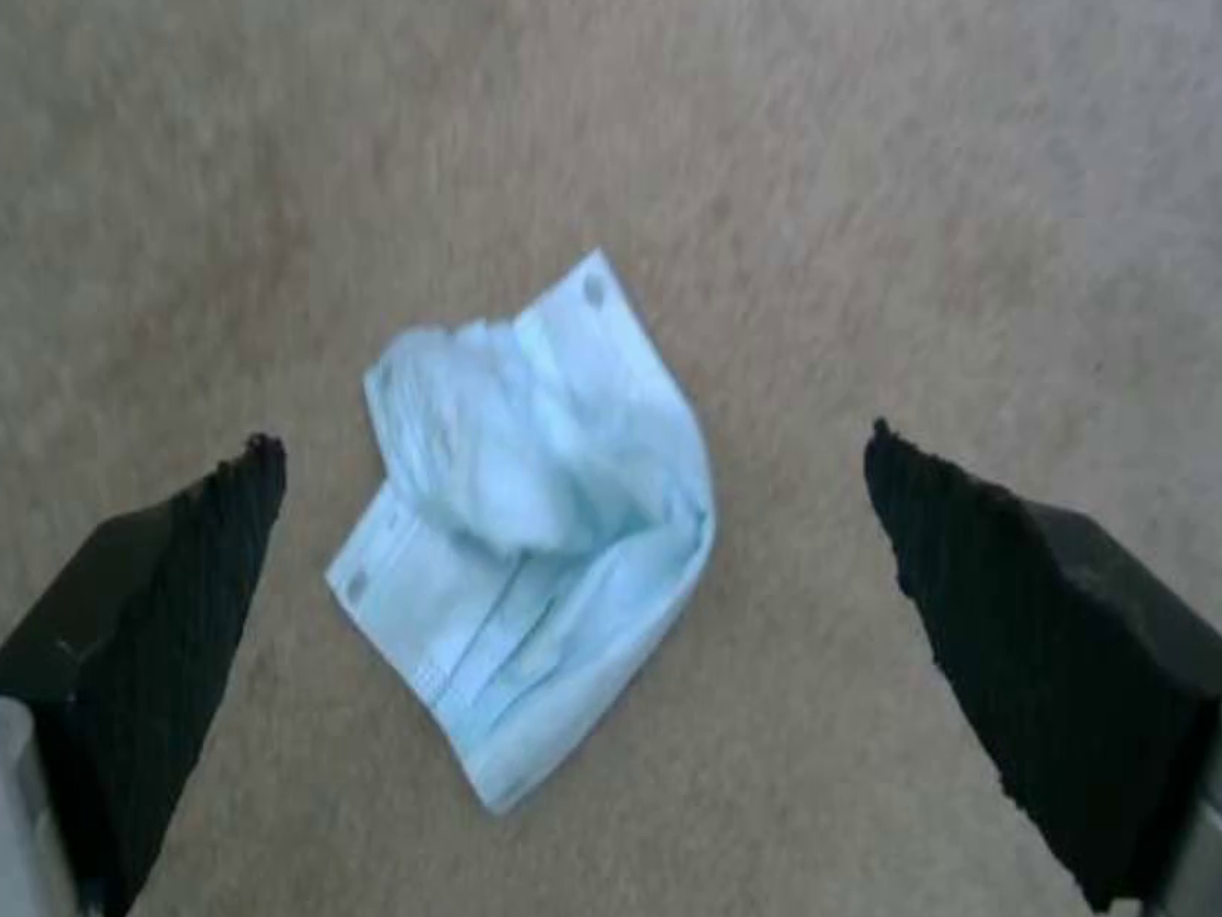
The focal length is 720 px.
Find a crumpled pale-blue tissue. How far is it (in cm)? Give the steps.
Position in the image: (536, 526)
Edge pixels: (356, 628), (699, 430)
Size in the image = √((699 - 356)² + (628 - 430)²) = 396 px
True size ≈ 10.5 cm
Distance = focal length × true size / size in the image = 720 × 10.5 / 396 = 19.1 cm
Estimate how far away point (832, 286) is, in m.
0.23
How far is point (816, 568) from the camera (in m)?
0.21
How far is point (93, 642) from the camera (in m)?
0.07
